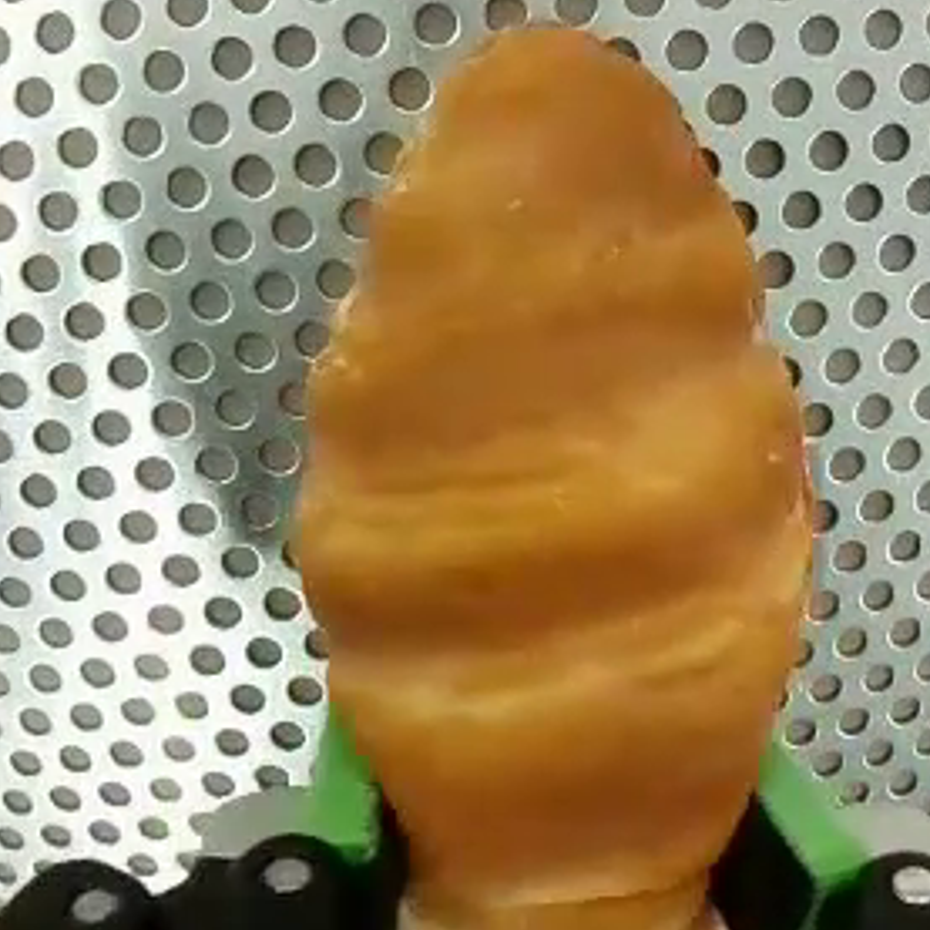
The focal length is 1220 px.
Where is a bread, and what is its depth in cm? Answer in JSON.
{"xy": [555, 545], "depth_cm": 10.7}
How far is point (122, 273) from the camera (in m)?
0.141
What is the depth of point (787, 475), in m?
0.116
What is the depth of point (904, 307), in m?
0.151
